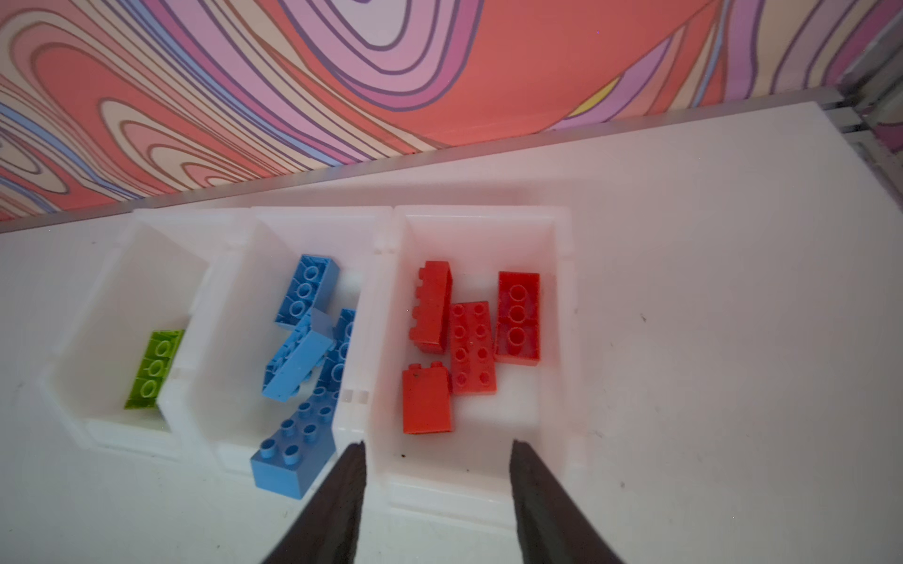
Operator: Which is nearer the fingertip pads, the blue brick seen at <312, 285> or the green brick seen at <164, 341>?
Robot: blue brick
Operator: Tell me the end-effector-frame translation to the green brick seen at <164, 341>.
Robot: left 9.4 inches, then down 3.4 inches, then forward 6.7 inches
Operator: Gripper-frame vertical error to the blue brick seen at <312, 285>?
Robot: down 1.7 inches
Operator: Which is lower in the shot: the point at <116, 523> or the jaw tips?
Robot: the point at <116, 523>
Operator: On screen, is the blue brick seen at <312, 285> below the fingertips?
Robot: no
